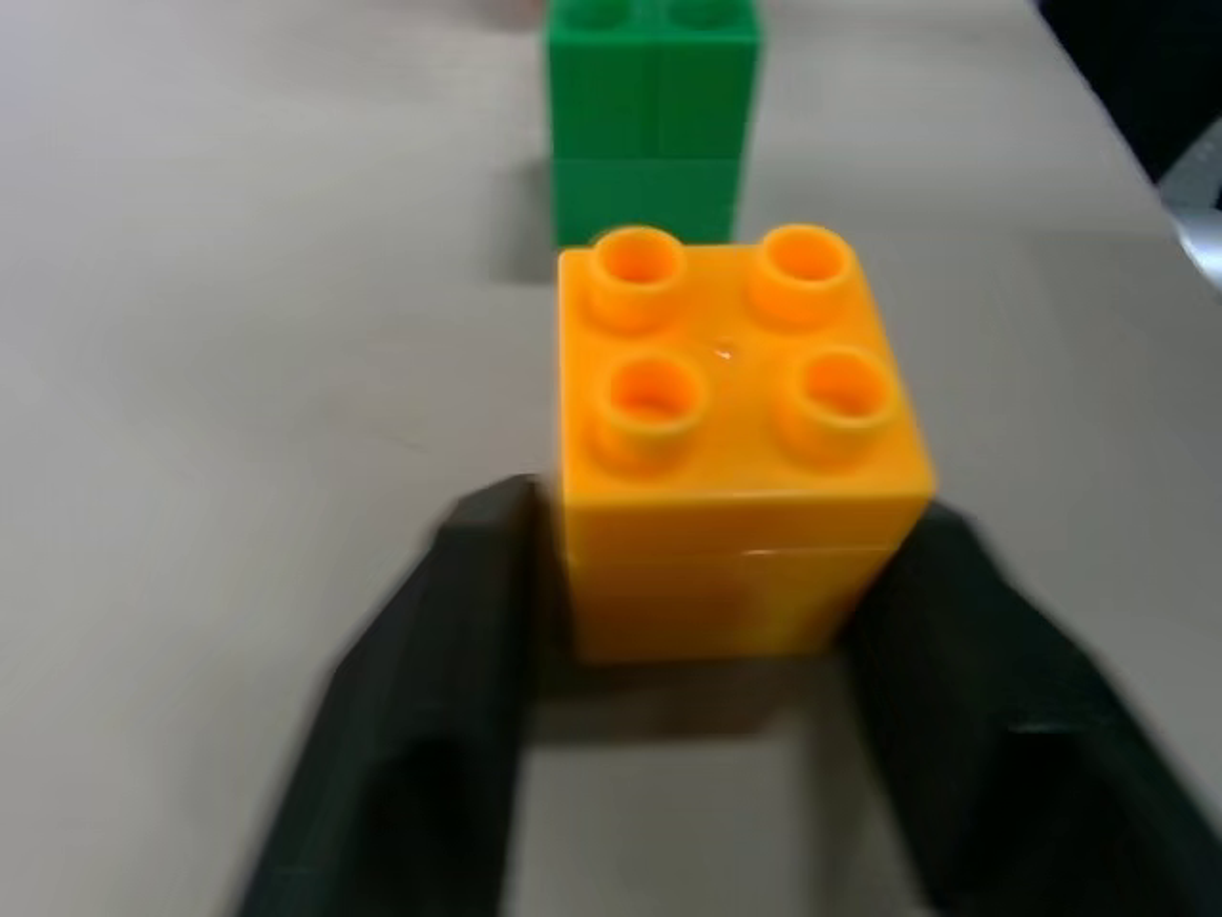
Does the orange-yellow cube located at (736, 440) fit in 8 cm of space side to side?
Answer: yes
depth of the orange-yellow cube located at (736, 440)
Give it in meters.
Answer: 0.069
